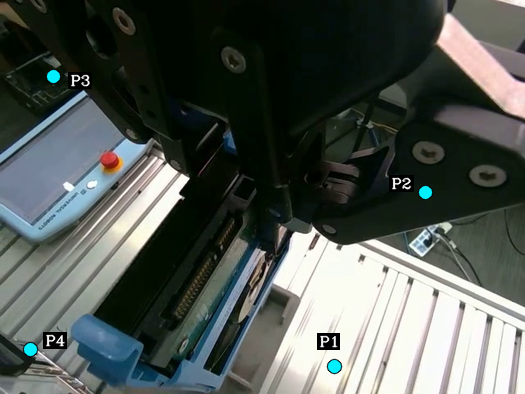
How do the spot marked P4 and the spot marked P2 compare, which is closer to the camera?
The spot marked P2.
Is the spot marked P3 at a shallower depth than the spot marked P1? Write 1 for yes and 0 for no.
0
